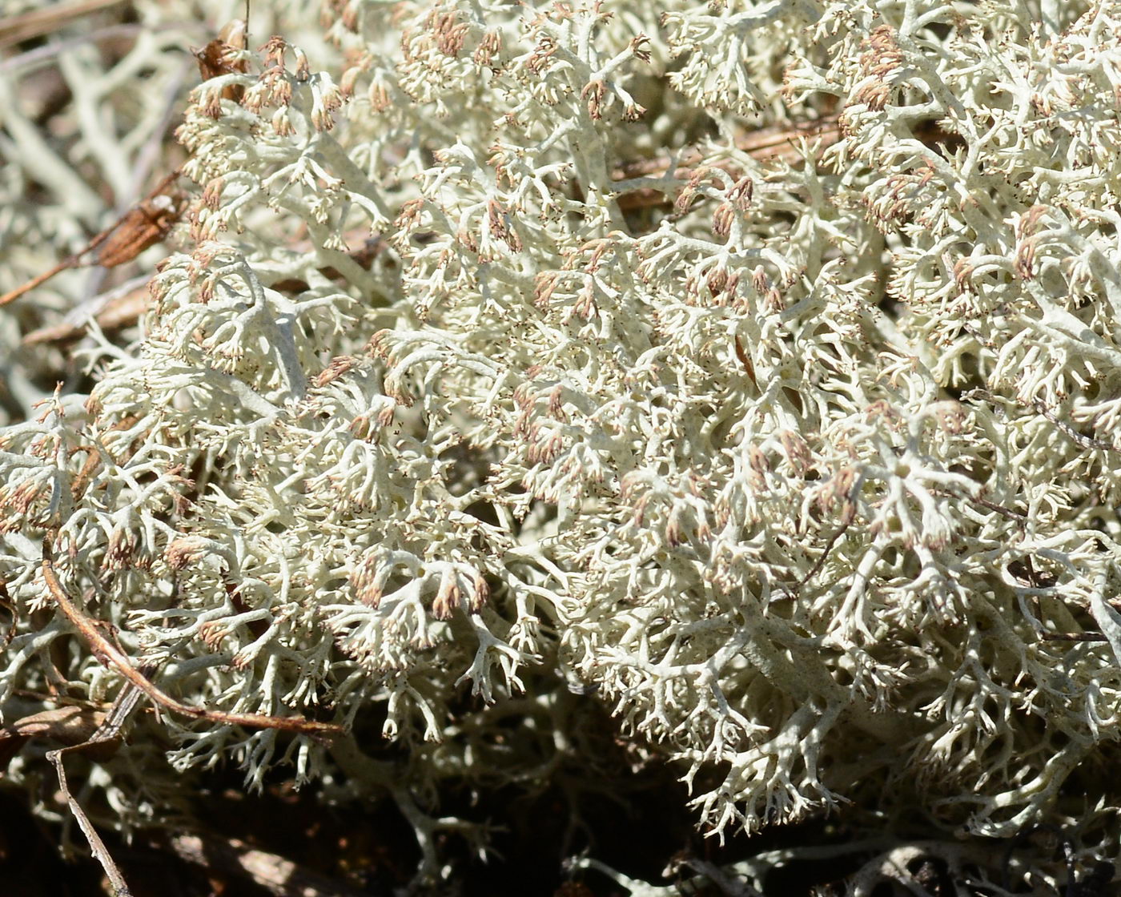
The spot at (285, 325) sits 12.9 cm from the camera.
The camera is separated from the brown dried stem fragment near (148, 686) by 12.2 cm.
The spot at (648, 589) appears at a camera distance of 12.0 cm.
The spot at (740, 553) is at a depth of 11.1 cm.
